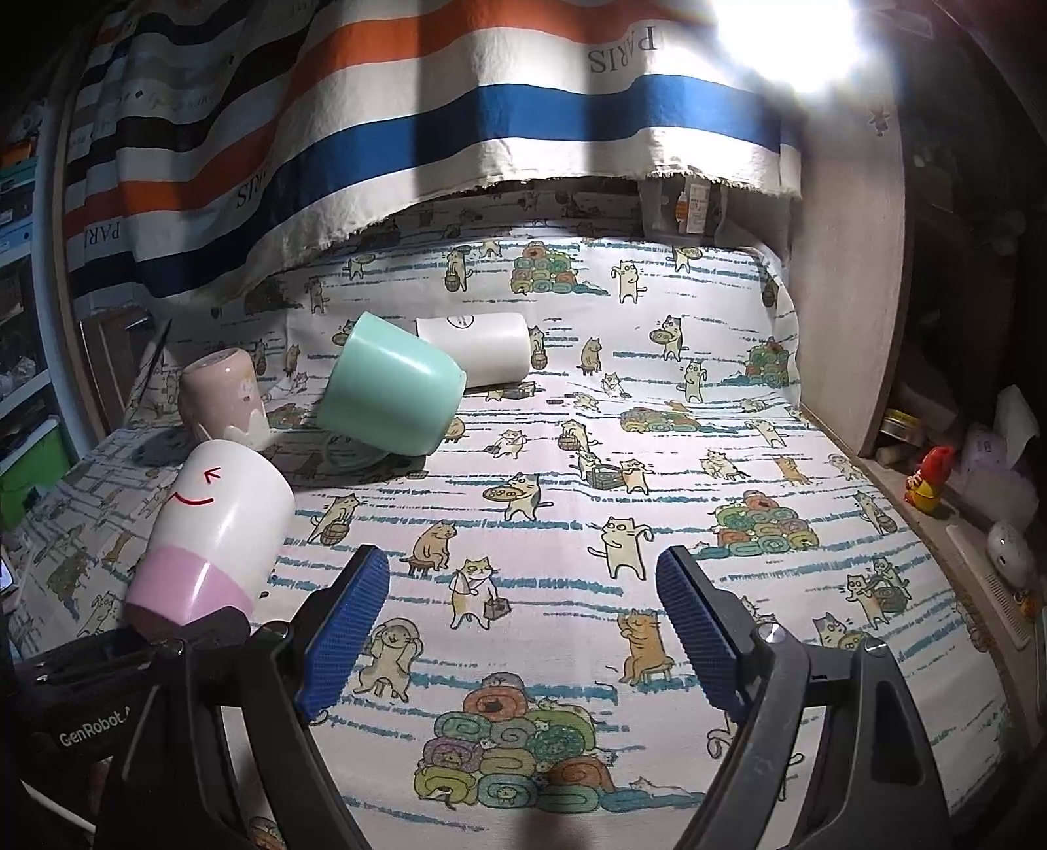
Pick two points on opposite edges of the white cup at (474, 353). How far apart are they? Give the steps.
Real size ≈ 7.4 cm
Opposite edges: (471, 315), (478, 387)
Apparent size = √((478 − 471)² + (387 − 315)²) = 72 px
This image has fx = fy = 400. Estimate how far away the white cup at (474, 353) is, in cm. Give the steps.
Distance = focal length × real size ÷ apparent size = 400 × 7.4 ÷ 72 = 41.1 cm
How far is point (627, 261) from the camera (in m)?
0.412
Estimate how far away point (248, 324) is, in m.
0.466
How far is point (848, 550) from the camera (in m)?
0.191
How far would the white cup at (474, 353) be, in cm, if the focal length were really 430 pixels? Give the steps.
Distance = focal length × real size ÷ apparent size = 430 × 7.4 ÷ 72 = 44.2 cm
